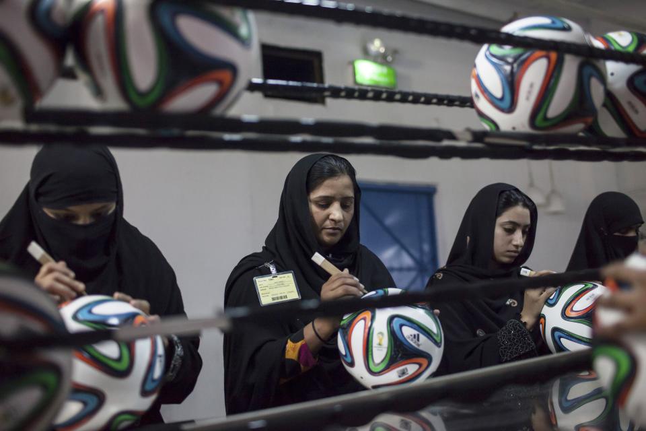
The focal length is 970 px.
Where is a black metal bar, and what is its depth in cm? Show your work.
Location: (356, 92)
Opposite edges: (247, 86), (471, 102)
Apparent size = sqrt((471 - 247)**2 + (102 - 86)**2) = 225 px
Actual size ~ 39.7 cm
Distance = focal length * actual size / apparent size = 970 * 39.7 / 225 = 171.2 cm
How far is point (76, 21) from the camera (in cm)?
133.2
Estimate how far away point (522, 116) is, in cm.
156.2
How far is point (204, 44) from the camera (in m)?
1.348
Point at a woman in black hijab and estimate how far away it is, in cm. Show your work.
Location: (293, 249)
Opposite edges: (266, 407), (339, 158)
Apparent size = sqrt((339 - 266)**2 + (407 - 158)**2) = 259 px
Actual size ~ 60.2 cm
Distance = focal length * actual size / apparent size = 970 * 60.2 / 259 = 225.5 cm
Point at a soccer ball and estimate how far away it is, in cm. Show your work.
Location: (537, 81)
Opposite edges: (471, 86), (604, 77)
Apparent size = sqrt((604 - 471)**2 + (86 - 77)**2) = 133 px
Actual size ~ 21.4 cm
Distance = focal length * actual size / apparent size = 970 * 21.4 / 133 = 156.1 cm
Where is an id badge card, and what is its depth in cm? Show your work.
Location: (276, 288)
Opposite edges: (256, 289), (297, 286)
Apparent size = sqrt((297 - 256)**2 + (289 - 286)**2) = 41 px
Actual size ~ 9.4 cm
Distance = focal length * actual size / apparent size = 970 * 9.4 / 41 = 222.4 cm
